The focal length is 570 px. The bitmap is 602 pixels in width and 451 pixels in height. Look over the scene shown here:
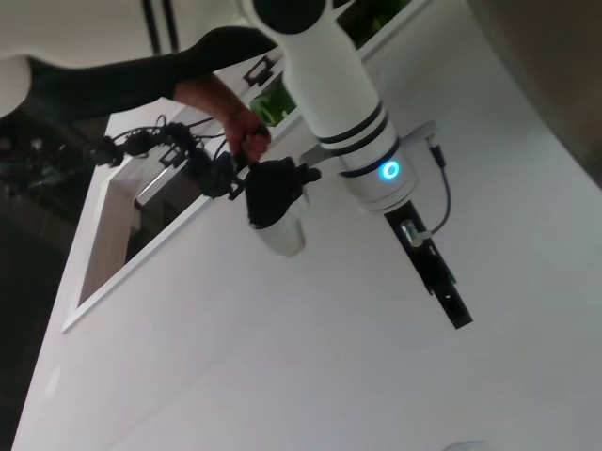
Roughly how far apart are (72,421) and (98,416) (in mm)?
94

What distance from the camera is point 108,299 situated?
1374 mm

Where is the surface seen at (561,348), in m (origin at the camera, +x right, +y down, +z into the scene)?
(0.281, 0.127, 0.610)

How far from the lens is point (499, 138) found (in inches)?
31.93

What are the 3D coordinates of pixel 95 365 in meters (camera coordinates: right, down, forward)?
(-0.435, 0.300, 1.262)

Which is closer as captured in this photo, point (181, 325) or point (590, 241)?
point (590, 241)

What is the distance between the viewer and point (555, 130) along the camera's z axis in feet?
2.441

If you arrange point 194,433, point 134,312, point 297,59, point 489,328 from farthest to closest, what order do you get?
point 134,312 > point 194,433 > point 489,328 > point 297,59

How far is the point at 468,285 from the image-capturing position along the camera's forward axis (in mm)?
722

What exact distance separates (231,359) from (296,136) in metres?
0.477

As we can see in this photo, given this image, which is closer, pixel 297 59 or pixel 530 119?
pixel 297 59

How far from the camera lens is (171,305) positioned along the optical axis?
46.23 inches

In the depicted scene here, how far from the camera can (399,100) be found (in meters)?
1.005

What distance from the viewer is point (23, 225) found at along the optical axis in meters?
2.767

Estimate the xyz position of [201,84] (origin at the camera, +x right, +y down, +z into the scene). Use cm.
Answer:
(-15.3, -23.7, 94.4)

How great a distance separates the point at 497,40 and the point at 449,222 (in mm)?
300

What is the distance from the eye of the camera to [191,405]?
970mm

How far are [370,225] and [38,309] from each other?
227.3 centimetres

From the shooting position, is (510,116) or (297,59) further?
(510,116)

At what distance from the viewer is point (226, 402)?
916mm

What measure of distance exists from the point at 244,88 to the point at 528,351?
93.0 centimetres

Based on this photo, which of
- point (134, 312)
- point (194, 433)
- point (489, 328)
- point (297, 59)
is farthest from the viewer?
point (134, 312)

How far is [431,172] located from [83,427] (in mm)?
852
